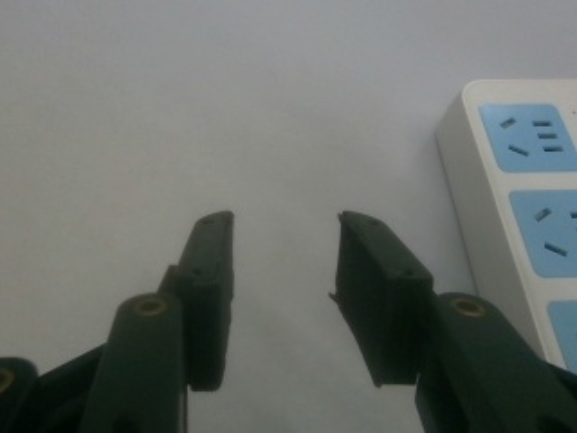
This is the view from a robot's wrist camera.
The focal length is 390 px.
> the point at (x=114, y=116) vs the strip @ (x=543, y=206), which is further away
point at (x=114, y=116)
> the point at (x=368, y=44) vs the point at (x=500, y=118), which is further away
point at (x=368, y=44)
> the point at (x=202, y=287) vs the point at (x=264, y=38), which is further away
point at (x=264, y=38)
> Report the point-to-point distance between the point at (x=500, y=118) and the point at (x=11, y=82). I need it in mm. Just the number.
233
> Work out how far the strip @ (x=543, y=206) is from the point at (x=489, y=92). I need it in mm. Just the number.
55
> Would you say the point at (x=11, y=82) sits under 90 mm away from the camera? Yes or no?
no
